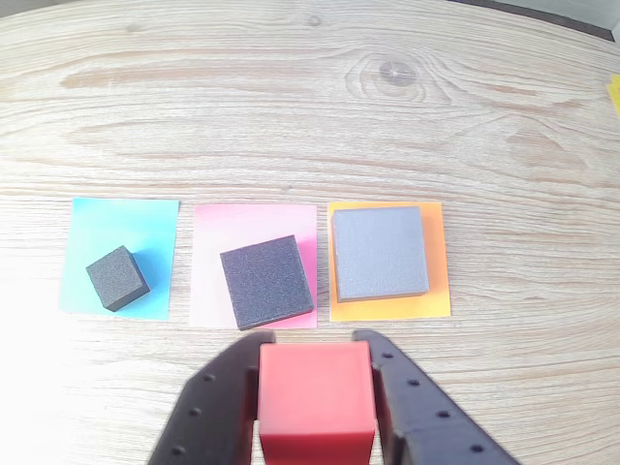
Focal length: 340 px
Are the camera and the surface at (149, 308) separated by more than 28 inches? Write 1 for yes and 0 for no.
0
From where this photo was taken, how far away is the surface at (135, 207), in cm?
41.1 centimeters from the camera.
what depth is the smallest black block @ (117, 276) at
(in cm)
Approximately 37.5 centimeters.
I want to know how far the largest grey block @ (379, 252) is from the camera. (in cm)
I'd estimate 37.3 centimeters.
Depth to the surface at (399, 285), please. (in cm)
Roughly 36.6 centimeters from the viewpoint.
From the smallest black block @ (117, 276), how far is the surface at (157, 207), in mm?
I'd say 91 millimeters.
